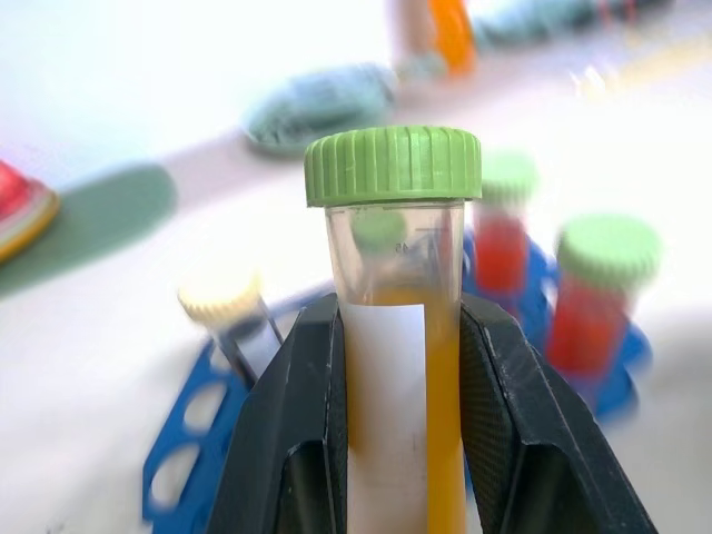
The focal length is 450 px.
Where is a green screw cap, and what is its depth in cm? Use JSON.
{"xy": [392, 164], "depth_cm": 7.1}
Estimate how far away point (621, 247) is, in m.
0.156
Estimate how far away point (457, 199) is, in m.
0.077
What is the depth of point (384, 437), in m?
0.081
